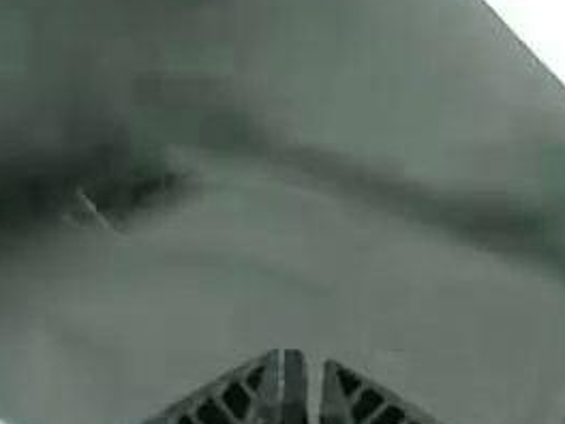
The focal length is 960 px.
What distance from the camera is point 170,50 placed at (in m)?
0.209

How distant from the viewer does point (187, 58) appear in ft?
0.686

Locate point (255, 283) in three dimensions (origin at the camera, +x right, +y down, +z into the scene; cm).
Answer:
(-0.6, 1.6, 21.0)

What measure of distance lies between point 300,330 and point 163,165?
0.152ft

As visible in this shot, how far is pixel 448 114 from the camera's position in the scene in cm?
20.7

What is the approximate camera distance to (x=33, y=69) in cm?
20.9

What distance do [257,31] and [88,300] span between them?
0.222ft

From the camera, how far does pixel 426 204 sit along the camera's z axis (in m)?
0.209

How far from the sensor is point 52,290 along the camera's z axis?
20.9cm

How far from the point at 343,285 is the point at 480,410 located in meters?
0.041

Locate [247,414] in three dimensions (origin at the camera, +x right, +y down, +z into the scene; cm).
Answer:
(-0.4, 2.5, 11.7)

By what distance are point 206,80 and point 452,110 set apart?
5.3 centimetres

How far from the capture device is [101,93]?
20.9 cm

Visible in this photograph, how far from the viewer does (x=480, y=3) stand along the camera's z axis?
207 mm

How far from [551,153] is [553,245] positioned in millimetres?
20

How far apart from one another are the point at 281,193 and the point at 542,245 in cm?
5.9

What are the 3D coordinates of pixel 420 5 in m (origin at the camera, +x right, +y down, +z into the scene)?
(0.030, -0.044, 0.207)

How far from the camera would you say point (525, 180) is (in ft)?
0.676
